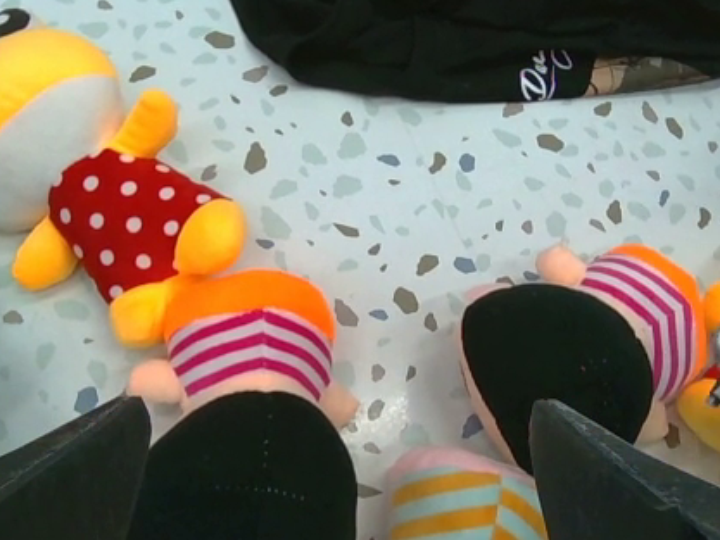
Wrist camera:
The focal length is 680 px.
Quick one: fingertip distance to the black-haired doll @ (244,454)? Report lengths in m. Approximately 0.152 m.
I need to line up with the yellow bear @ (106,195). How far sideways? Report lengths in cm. Left by 13.2 cm.
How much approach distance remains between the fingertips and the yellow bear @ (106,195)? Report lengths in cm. Approximately 19.8 cm.
